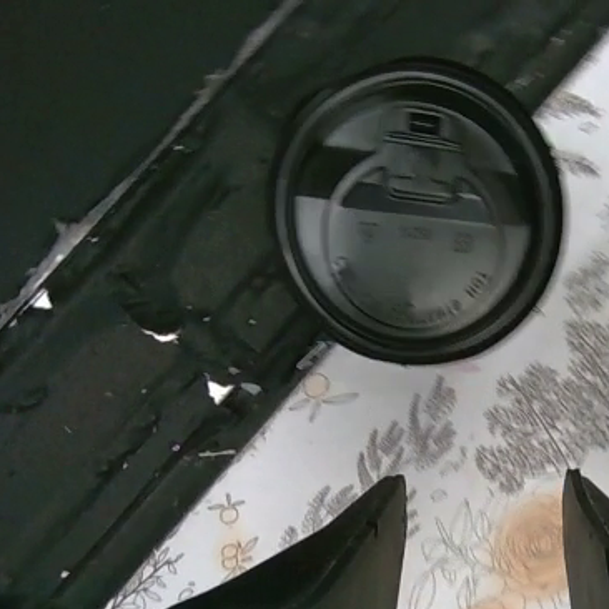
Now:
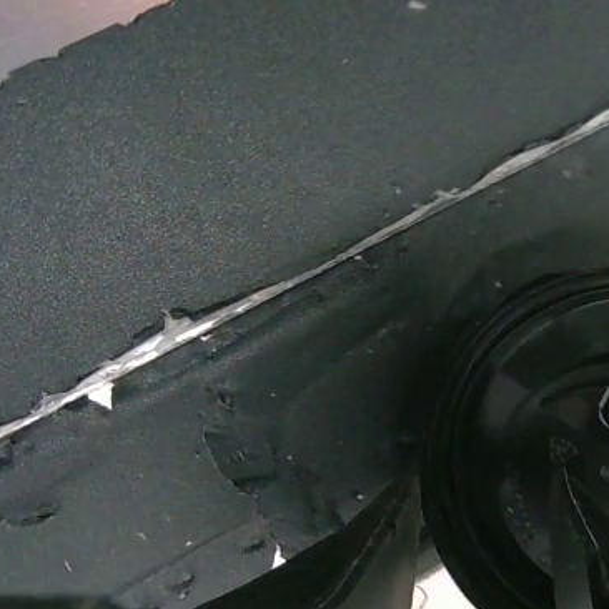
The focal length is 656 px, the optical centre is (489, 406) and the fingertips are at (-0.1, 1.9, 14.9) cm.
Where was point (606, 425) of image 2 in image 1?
[391, 198]
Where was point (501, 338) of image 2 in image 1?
[295, 172]
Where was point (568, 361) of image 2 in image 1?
[346, 165]
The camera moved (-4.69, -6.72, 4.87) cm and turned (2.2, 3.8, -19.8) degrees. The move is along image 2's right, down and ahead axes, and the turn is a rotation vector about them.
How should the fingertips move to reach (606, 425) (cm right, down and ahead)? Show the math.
Same point in image 1: (391, 198)
Lens distortion: small
Without the rotation = (391, 198) rotated by (-2.2, -3.8, 19.8) degrees = (420, 195)
Disparity in y = 195 - 425 = -230 px
Pixels from centre = 195 - 406 = -211 px
Depth = (focal length · move down - pixels from centre · move ahead) / disparity = (656 · (-6.72) - (-211) · 4.87) / (-230) = (-4408.32 - (-1027.57)) / (-230) = -3380.75 / (-230) = 14.7 cm
Right of the camera = (x - centre x) · depth / focal length = (606 - 489) · 14.7 / 656 = 2.6 cm
Down from the camera = (y - centre y) · depth / focal length = (425 - 406) · 14.7 / 656 = 0.4 cm
Offset = (right, down, depth) - fingertips = (2.6, 0.4, 14.7) - (-0.1, 1.9, 14.9) = (2.7, -1.5, -0.2) cm
Between the fingers? maybe
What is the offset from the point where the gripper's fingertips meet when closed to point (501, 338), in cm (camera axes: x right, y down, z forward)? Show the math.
Same point in image 1: (295, 172)
Lens distortion: small
Without the rotation = (295, 172) rotated by (-2.2, -3.8, 19.8) degrees = (338, 137)
Disparity in y = 137 - 338 = -201 px
Pixels from centre = 137 - 406 = -269 px
Depth = (focal length · move down - pixels from centre · move ahead) / disparity = (656 · (-6.72) - (-269) · 4.87) / (-201) = (-4408.32 - (-1310.03)) / (-201) = -3098.29 / (-201) = 15.4 cm
Right of the camera = (x - centre x) · depth / focal length = (501 - 489) · 15.4 / 656 = 0.3 cm
Down from the camera = (y - centre y) · depth / focal length = (338 - 406) · 15.4 / 656 = -1.6 cm
Offset = (right, down, depth) - fingertips = (0.3, -1.6, 15.4) - (-0.1, 1.9, 14.9) = (0.4, -3.5, 0.5) cm
Between the fingers? no
